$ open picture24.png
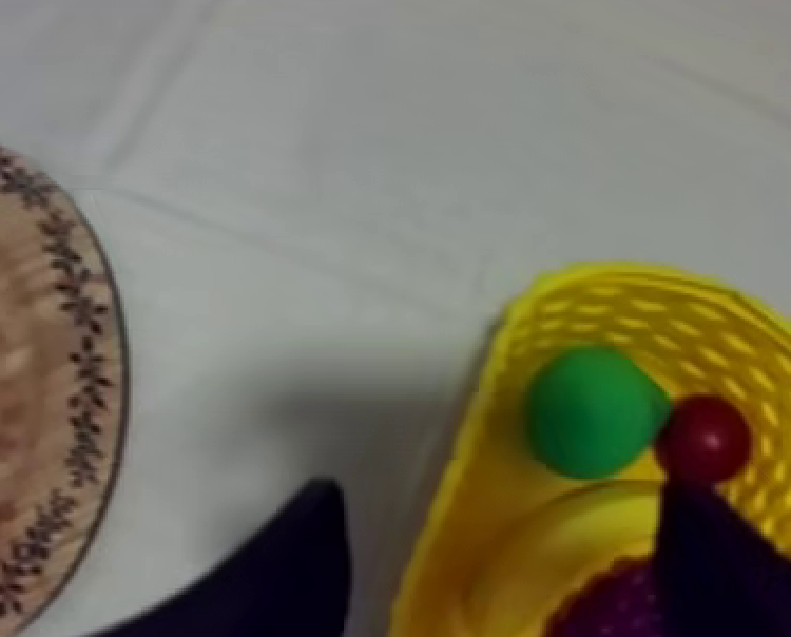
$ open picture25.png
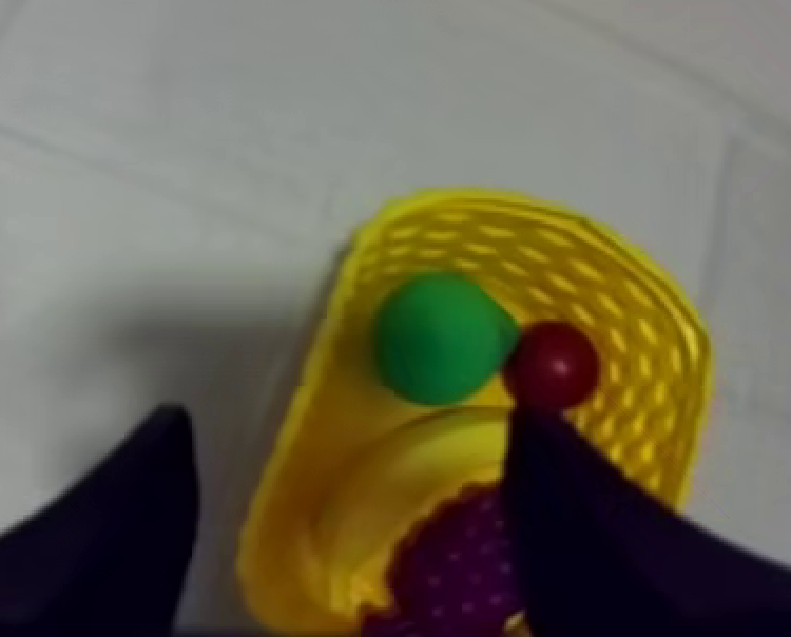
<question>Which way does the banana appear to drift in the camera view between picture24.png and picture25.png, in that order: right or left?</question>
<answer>left</answer>
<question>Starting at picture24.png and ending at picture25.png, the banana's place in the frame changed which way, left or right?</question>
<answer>left</answer>
